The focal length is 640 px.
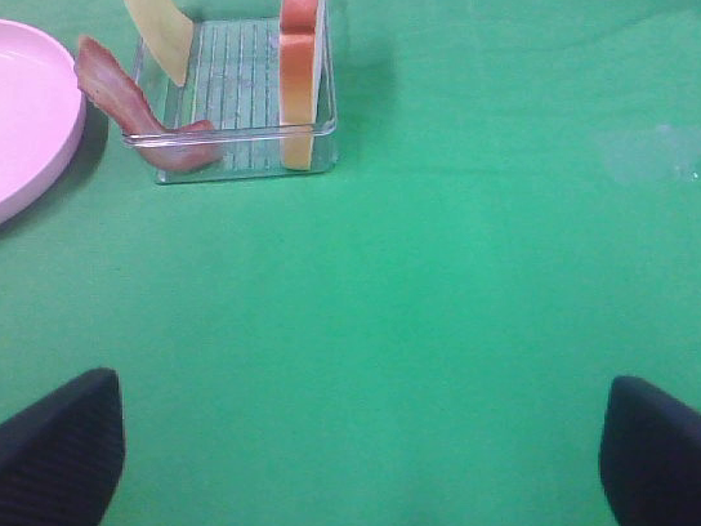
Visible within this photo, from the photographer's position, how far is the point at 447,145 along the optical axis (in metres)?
0.444

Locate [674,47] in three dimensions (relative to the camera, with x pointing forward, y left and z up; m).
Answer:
(0.492, -0.250, 0.166)

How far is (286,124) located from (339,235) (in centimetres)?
7.6

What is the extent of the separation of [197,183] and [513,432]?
0.826 ft

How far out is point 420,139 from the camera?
447 millimetres

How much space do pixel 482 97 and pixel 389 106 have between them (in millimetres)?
68

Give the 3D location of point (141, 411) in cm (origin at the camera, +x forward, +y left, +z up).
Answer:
(34.9, 11.1, -7.9)

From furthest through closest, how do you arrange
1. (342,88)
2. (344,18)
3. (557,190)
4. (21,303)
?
1. (344,18)
2. (342,88)
3. (557,190)
4. (21,303)

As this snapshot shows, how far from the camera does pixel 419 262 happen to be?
0.393 meters

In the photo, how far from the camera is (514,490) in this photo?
32.3 centimetres

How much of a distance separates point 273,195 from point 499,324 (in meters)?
0.167

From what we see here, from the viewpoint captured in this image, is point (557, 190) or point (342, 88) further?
point (342, 88)

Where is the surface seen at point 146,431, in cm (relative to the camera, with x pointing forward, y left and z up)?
(34.4, 10.7, -8.8)

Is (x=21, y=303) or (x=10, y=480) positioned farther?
(x=21, y=303)

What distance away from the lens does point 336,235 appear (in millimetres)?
406

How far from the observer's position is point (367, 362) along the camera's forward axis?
1.181ft

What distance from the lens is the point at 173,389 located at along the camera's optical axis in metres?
0.355

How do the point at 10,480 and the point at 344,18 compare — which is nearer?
the point at 10,480

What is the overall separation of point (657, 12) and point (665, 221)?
0.212 meters

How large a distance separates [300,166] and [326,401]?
15.9 centimetres

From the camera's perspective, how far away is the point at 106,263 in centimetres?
39.9

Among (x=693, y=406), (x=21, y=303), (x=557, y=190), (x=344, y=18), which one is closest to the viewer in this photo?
(x=693, y=406)

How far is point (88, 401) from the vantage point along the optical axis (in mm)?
105
